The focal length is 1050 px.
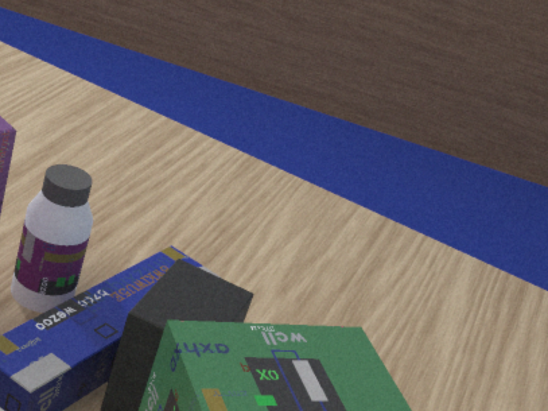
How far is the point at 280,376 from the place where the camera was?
44.5 centimetres

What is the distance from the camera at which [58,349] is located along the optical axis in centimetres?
60.1

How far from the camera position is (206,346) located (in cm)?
44.6

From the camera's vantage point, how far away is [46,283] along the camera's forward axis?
67.2 cm
